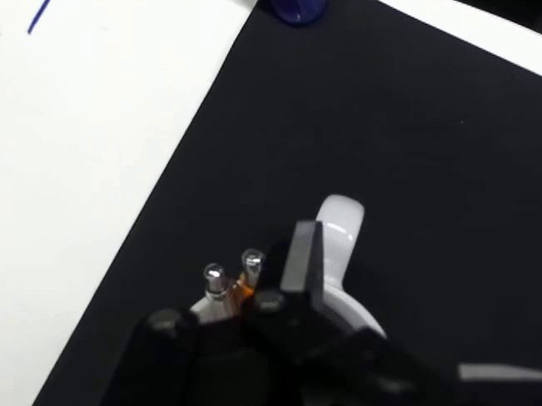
Prompt: Tell me how far into the scene the white handle @ [340, 231] sits, measured from the camera.
A: 12.2 in
B: 17.3 in
C: 24.6 in
D: 8.6 in
Response: D

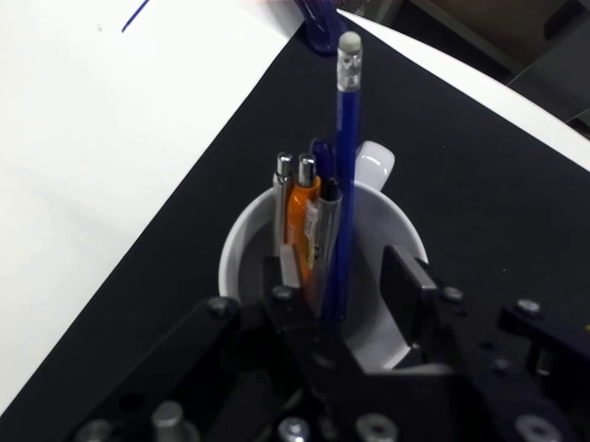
Prompt: Tell me how far into the scene the blue pencil @ [348, 141] sits, measured from the camera.
A: 6.4 in
B: 24.9 in
C: 10.1 in
D: 15.8 in
Response: A

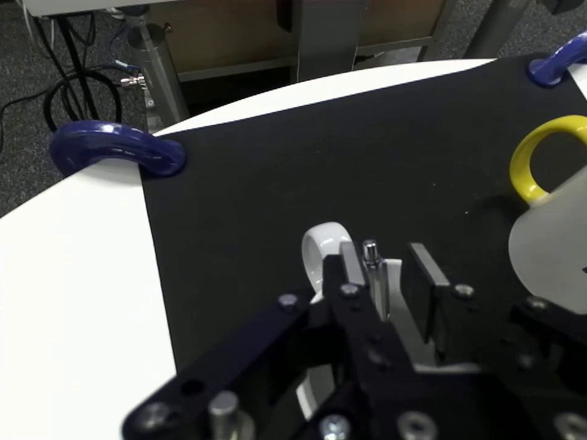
Prompt: Tell me how far into the scene the point at [152, 419] sits, measured from the camera.
A: 0.9 in
B: 3.1 in
C: 1.6 in
D: 5.9 in
Response: B

